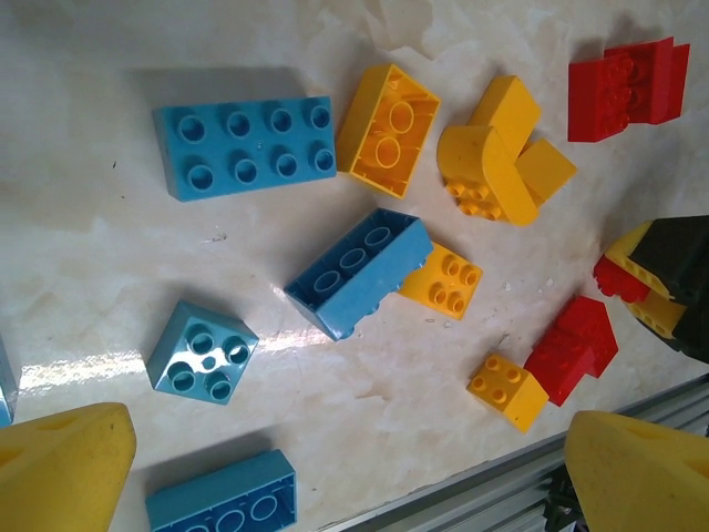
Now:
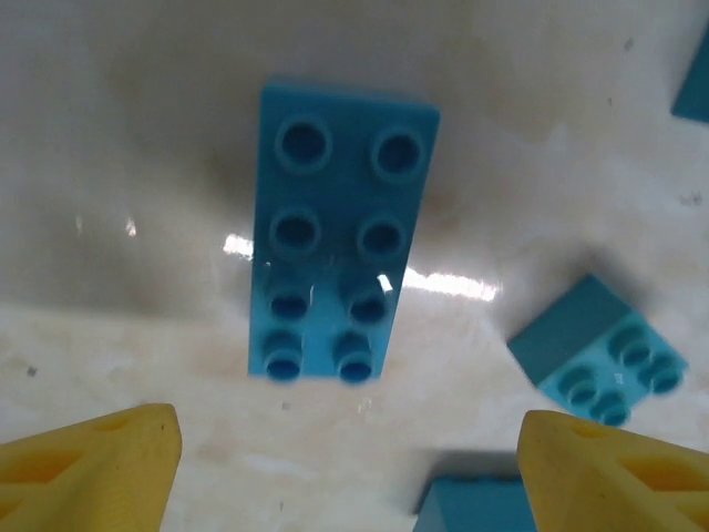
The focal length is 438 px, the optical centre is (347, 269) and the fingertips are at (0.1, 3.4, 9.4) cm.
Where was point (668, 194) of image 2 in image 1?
[202, 239]
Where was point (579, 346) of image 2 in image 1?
[171, 351]
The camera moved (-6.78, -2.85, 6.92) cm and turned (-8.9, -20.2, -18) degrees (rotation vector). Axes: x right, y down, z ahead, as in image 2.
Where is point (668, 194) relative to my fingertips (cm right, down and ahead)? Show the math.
Match in image 1: (202, 239)
Lens distortion: small
Without the rotation = (202, 239) rotated by (8.9, 20.2, 18) degrees = (384, 154)
Disparity in x = 384 - 668 = -284 px
Pixels from centre = 384 - 347 = 37 px
Depth = (focal length * move right - pixels from centre * move ahead) / disparity = (438 * (-6.78) - 37 * 6.92) / (-284) = (-2969.64 - 256.04) / (-284) = -3225.68 / (-284) = 11.4 cm
Right of the camera ≈ 8.5 cm
Down from the camera ≈ -2.0 cm
Offset = (right, down, depth) - fingertips = (8.5, -2.0, 11.4) - (0.1, 3.4, 9.4) = (8.4, -5.4, 2.0) cm
Between the fingers? no
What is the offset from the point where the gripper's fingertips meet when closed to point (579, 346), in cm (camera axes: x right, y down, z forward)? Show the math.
Match in image 1: (171, 351)
Lens distortion: small
Without the rotation = (171, 351) rotated by (8.9, 20.2, 18) degrees = (328, 249)
Disparity in x = 328 - 579 = -251 px
Pixels from centre = 328 - 347 = -19 px
Depth = (focal length * move right - pixels from centre * move ahead) / disparity = (438 * (-6.78) - (-19) * 6.92) / (-251) = (-2969.64 - (-131.48)) / (-251) = -2838.16 / (-251) = 11.3 cm
Right of the camera = (x - centre x) * depth / focal length = (579 - 347) * 11.3 / 438 = 6.0 cm
Down from the camera = (y - centre y) * depth / focal length = (346 - 269) * 11.3 / 438 = 2.0 cm
Offset = (right, down, depth) - fingertips = (6.0, 2.0, 11.3) - (0.1, 3.4, 9.4) = (5.9, -1.4, 1.9) cm
Between the fingers? no
